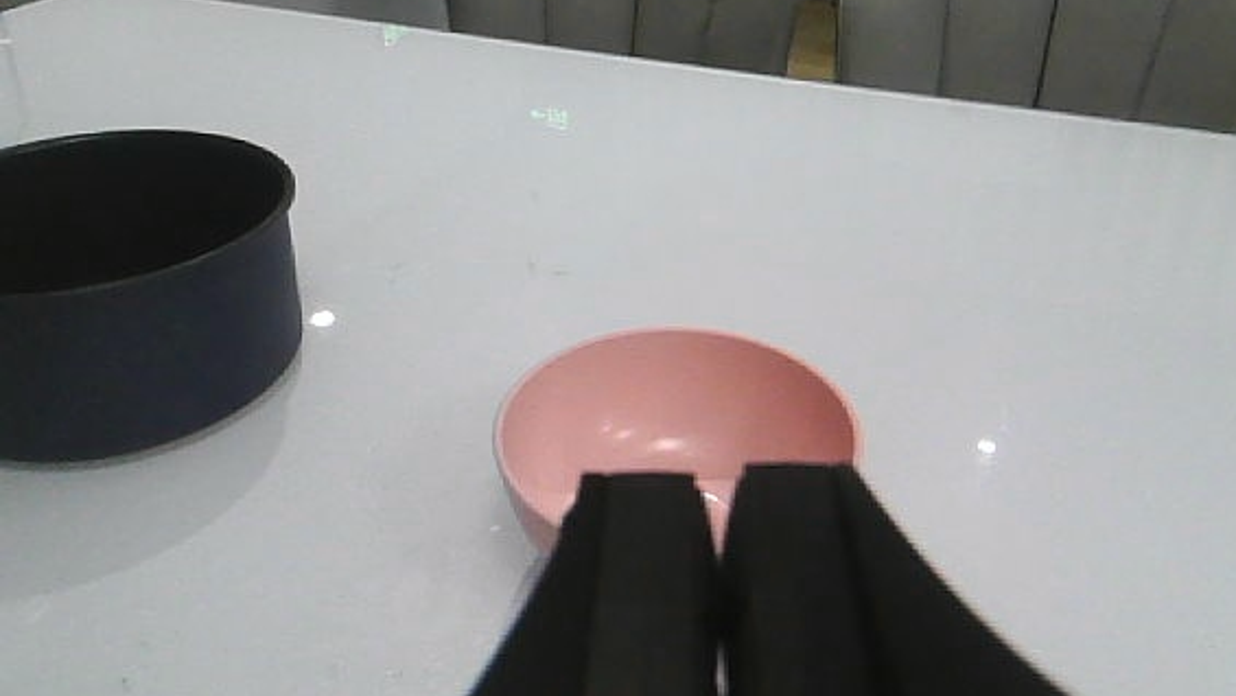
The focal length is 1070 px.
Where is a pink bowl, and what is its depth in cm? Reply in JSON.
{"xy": [659, 414], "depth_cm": 45.3}
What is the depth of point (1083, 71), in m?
1.20
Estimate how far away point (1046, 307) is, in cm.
59.1
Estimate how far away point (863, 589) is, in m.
0.10
